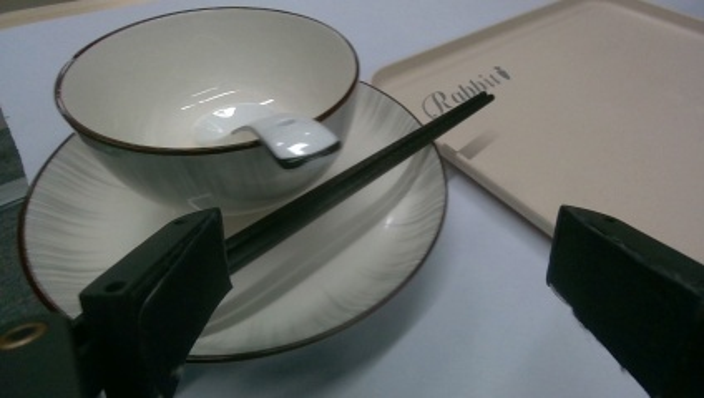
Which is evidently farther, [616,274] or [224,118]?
[224,118]

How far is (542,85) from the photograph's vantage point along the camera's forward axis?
11.29 inches

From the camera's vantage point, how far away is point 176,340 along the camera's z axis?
6.8 centimetres

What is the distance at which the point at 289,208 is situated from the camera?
0.469 feet

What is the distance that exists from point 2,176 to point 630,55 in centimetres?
141.1

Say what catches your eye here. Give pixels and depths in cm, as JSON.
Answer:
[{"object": "dark-rimmed white bowl", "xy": [206, 67], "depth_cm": 18.7}, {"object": "white ribbed saucer", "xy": [366, 249], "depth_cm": 16.9}, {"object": "white ceramic spoon", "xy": [283, 138], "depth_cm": 9.8}]

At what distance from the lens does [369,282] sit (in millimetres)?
151

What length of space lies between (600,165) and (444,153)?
105mm

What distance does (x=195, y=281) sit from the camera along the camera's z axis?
0.075m

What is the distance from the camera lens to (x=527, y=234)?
0.192 meters

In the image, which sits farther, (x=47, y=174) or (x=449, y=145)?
(x=449, y=145)

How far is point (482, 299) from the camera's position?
165 millimetres

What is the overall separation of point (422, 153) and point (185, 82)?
127 mm

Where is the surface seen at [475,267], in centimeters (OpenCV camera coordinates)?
(6.0, 3.4, 17.6)

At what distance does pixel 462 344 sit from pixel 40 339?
140 millimetres

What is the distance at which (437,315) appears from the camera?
158 mm

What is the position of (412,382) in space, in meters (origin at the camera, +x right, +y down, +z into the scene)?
(0.024, 0.072, 0.140)
